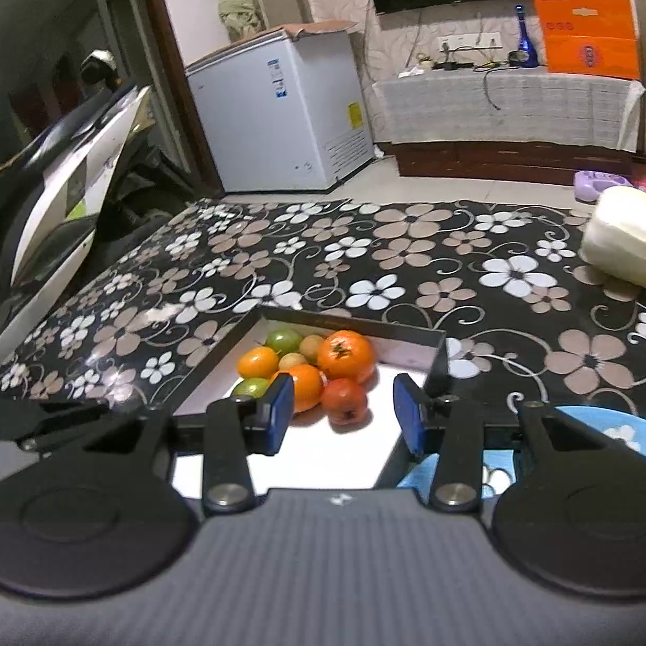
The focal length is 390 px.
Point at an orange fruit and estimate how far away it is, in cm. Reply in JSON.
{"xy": [259, 361], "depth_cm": 29.4}
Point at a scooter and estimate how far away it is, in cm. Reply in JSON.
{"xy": [88, 188], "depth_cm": 97.0}
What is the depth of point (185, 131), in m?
2.128
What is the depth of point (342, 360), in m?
0.267
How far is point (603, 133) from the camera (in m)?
1.227
